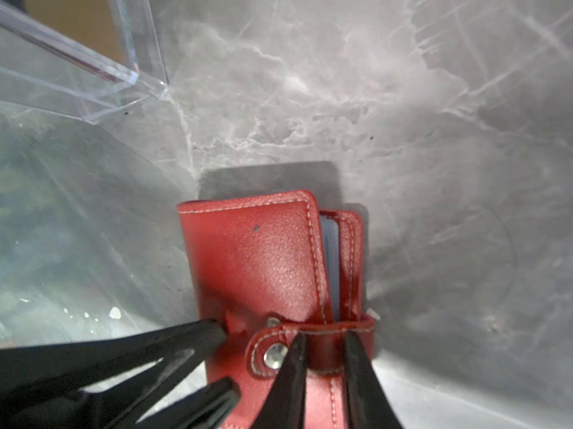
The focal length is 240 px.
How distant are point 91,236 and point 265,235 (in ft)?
0.477

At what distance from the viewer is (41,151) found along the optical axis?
7.48 inches

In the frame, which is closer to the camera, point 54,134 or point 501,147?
point 501,147

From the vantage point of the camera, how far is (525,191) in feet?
0.208

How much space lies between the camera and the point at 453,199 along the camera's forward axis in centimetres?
7.3

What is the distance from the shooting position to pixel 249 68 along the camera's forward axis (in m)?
0.102

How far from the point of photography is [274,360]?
0.334ft

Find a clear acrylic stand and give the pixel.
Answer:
(77, 85)

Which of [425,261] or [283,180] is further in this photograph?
[283,180]

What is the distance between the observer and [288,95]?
3.76 inches

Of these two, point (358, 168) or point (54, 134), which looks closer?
point (358, 168)

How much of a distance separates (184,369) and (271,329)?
4.6cm

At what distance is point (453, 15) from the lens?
6.4cm

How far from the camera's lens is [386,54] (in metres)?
0.075

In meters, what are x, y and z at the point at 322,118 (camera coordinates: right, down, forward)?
(0.014, -0.034, 0.090)

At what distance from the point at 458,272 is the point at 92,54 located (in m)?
0.144

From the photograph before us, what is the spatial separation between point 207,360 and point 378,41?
0.490 ft

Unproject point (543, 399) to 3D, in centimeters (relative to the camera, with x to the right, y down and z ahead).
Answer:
(8.7, 6.0, 7.1)
